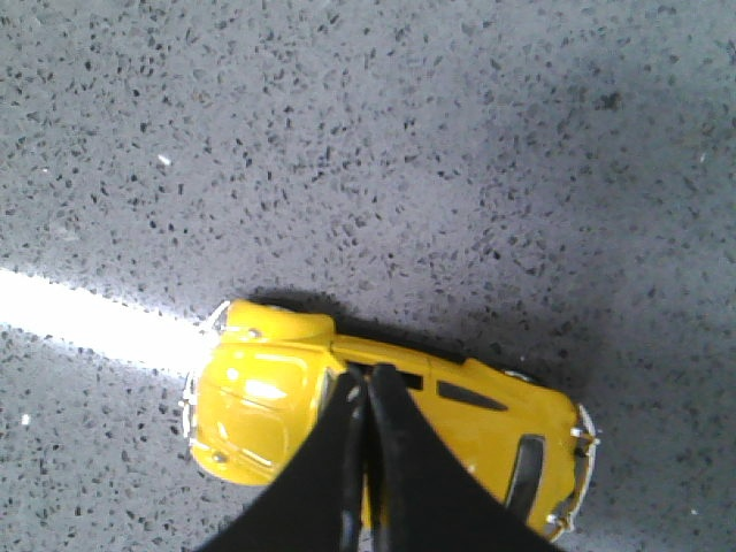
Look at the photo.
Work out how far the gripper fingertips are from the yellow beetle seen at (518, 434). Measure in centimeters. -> Around 4.1 centimeters, I'd say.
